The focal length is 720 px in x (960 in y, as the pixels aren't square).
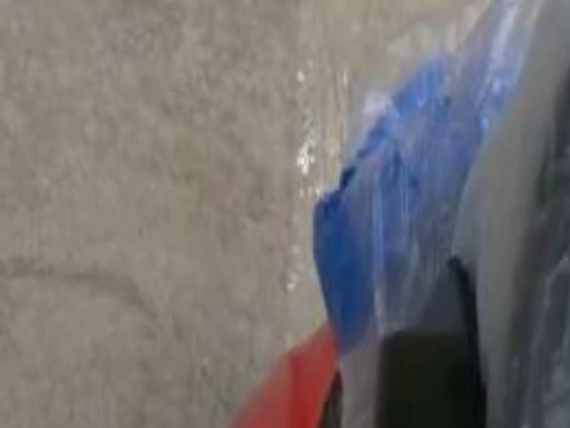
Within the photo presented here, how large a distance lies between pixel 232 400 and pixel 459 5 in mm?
293

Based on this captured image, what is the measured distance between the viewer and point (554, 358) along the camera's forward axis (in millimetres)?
88

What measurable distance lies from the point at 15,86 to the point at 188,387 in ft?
0.460

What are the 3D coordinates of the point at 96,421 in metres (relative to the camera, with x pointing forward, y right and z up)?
(0.364, -0.090, -0.076)

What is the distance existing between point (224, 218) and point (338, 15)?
0.143m

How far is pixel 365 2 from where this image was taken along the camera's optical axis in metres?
0.506

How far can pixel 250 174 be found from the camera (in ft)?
1.423

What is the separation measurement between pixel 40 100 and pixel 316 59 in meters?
0.166

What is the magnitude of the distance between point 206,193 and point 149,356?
0.254ft

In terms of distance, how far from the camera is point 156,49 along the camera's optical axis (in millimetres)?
429

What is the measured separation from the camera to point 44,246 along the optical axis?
37.6cm

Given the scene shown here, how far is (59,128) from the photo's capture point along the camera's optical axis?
39.5 centimetres

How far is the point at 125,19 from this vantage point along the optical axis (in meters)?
0.426

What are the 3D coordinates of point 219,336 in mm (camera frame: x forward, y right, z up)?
(399, -34, -50)

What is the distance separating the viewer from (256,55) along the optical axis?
1.498 feet

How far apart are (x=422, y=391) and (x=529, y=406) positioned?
0.021 m

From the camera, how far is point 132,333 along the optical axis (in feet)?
1.251

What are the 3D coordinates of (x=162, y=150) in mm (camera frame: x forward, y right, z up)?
(415, -64, 25)
